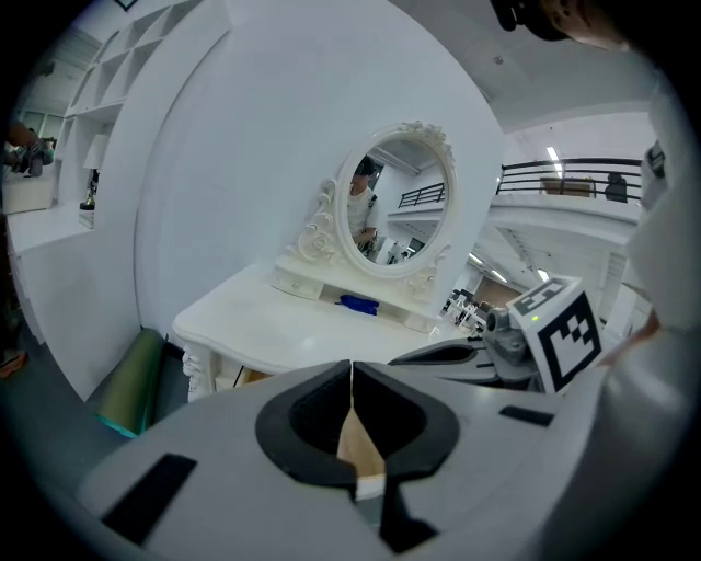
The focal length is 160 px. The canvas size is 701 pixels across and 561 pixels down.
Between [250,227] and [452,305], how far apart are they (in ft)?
3.116

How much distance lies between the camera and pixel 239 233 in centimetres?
58.4

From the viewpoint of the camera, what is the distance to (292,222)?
0.612 m

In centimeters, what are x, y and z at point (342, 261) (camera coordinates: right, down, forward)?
(-3.3, -7.9, 66.6)

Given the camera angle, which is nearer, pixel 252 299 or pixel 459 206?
pixel 252 299

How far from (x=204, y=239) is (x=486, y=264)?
21.458 ft

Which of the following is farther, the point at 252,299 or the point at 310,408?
the point at 252,299

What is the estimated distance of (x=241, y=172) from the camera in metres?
0.511

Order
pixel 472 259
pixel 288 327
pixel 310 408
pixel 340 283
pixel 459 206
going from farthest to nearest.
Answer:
pixel 472 259
pixel 459 206
pixel 340 283
pixel 288 327
pixel 310 408

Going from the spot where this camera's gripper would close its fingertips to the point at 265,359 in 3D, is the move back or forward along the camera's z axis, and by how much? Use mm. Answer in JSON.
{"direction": "forward", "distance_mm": 157}

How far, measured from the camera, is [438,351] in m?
0.167

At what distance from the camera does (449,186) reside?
2.101 ft

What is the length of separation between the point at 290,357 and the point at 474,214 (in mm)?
1015

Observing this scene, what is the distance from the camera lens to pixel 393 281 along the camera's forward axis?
73.1cm

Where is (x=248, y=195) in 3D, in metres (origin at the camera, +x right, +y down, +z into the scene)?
(-0.401, -0.335, 0.546)

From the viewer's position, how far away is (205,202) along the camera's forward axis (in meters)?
0.512

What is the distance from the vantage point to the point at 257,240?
607 mm

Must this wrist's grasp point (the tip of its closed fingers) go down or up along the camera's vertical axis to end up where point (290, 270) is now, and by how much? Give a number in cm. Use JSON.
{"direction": "up", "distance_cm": 8.7}

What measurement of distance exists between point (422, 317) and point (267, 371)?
0.627 meters

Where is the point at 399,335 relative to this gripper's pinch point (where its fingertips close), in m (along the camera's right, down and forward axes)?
(0.176, 0.155, 0.480)

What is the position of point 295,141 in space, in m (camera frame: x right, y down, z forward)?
(-0.213, -0.537, 0.509)

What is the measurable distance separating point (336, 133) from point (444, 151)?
46.8 cm

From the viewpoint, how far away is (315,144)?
1.720ft

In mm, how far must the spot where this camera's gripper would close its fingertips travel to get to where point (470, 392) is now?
71

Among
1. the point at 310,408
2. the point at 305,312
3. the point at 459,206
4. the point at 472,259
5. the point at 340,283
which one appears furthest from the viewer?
the point at 472,259

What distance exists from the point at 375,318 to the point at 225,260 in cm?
68.0

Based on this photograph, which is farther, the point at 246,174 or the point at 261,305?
the point at 246,174
